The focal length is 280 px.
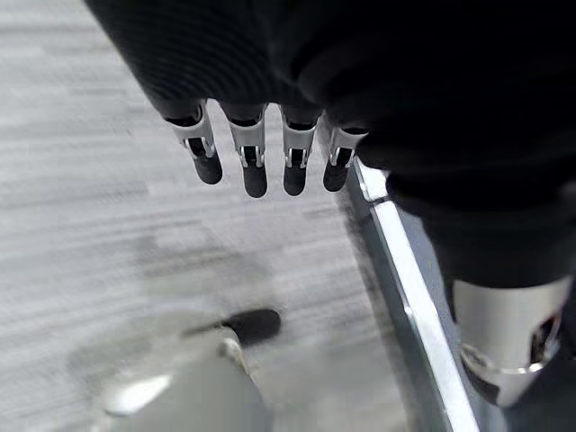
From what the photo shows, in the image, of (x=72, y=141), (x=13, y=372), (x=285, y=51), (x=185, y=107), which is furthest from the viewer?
(x=72, y=141)

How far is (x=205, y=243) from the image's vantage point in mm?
532

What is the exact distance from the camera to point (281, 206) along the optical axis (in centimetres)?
59.1

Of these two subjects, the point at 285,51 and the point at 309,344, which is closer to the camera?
the point at 285,51

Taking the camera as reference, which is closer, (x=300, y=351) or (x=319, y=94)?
(x=319, y=94)

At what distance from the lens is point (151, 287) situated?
0.49 meters

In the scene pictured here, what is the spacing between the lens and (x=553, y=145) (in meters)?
0.05

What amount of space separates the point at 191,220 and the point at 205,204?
0.134 ft

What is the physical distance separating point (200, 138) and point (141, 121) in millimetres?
536

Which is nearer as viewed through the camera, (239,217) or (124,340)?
(124,340)

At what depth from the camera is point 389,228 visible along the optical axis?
57.3 centimetres

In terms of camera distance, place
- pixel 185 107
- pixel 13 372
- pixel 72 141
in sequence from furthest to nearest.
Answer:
pixel 72 141, pixel 13 372, pixel 185 107

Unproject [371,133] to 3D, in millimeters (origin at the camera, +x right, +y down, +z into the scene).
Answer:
(19, -24, 69)

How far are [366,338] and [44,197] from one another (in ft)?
2.10

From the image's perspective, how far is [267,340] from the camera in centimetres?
51.1

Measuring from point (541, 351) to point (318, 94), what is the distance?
11.4 centimetres

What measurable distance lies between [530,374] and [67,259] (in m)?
0.60

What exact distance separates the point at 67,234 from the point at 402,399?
2.205 feet

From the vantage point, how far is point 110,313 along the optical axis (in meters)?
0.47

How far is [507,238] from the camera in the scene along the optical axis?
0.210 feet

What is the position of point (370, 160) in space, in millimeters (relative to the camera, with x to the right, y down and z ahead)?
(20, -19, 74)

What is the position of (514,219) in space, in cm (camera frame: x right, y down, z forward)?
(4.7, -0.3, 6.0)

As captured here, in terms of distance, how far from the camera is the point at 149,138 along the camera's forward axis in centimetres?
56.2
